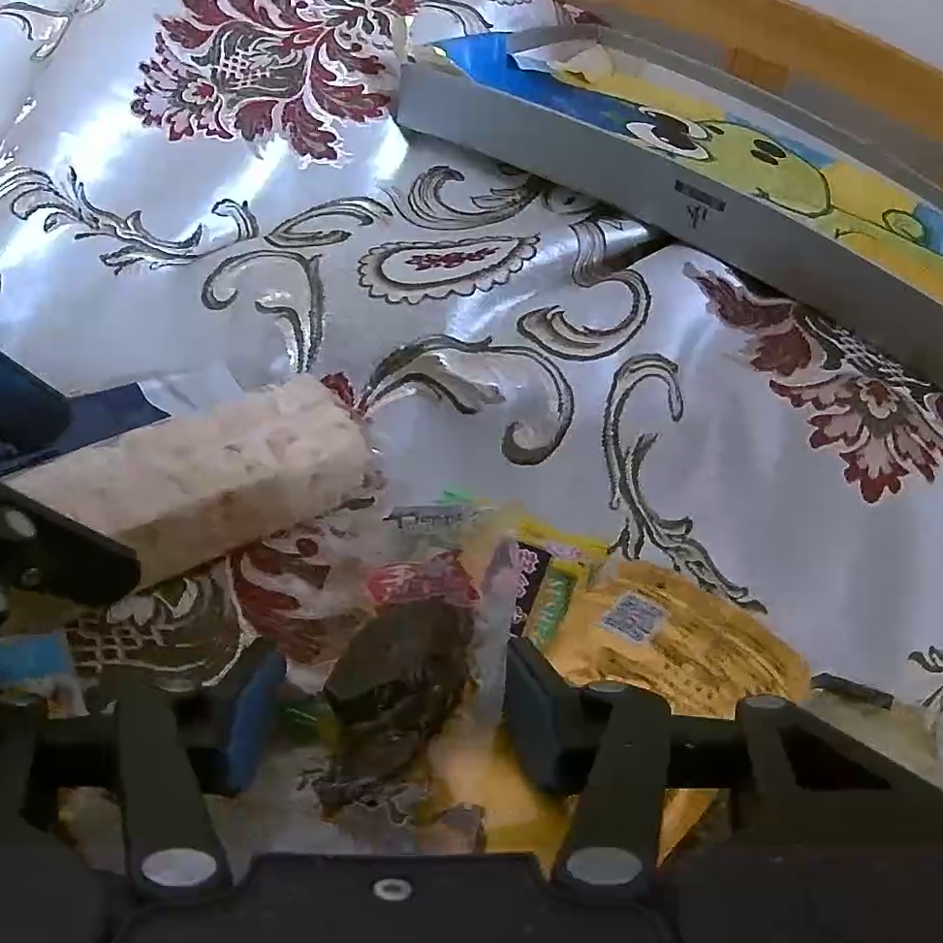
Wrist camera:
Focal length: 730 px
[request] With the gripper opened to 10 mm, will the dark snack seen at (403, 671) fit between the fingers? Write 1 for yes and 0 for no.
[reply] 0
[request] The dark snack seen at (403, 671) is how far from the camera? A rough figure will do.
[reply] 0.13 m
